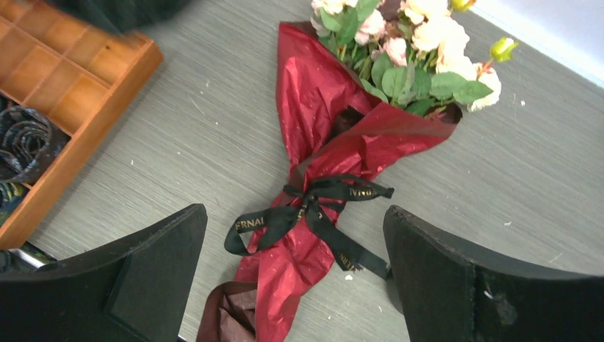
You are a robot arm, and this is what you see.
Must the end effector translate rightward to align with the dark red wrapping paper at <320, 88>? Yes.
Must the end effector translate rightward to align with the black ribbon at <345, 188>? Yes.
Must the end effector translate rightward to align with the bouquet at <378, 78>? Yes.
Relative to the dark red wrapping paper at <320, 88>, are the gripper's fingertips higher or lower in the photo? Lower.
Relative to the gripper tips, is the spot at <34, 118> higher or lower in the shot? Higher.
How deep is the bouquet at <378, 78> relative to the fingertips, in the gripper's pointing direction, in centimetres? 32.1
